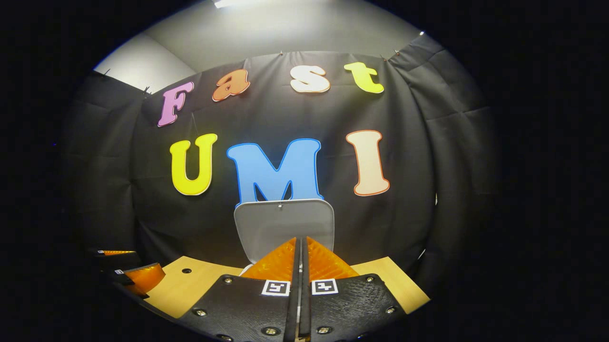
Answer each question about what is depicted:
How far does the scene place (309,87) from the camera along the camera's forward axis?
565 mm

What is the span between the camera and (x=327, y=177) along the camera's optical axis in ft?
1.801

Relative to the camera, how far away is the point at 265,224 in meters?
0.265

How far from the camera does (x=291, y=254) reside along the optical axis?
0.360ft

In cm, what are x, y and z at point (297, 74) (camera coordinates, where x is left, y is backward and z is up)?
(2.7, -57.0, 53.0)

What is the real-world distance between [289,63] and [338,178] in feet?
2.254

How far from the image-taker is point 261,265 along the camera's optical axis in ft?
0.288

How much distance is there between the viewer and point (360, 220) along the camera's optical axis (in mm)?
548

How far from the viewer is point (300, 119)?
1.825ft

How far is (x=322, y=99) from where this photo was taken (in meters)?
0.566

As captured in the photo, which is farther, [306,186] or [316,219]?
[306,186]

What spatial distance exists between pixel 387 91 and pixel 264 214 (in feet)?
2.693

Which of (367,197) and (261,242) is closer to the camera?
(261,242)

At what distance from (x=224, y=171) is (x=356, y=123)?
1.894ft

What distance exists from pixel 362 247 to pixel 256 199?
48.6cm

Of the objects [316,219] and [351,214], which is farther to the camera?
[351,214]

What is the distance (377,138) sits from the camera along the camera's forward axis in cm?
57.0

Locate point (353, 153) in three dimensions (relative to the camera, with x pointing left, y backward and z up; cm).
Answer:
(-19.6, -56.2, 9.4)

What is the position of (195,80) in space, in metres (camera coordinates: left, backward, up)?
(0.652, -0.573, 0.648)

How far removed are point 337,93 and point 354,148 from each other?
296 millimetres

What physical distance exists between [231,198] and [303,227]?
0.411m
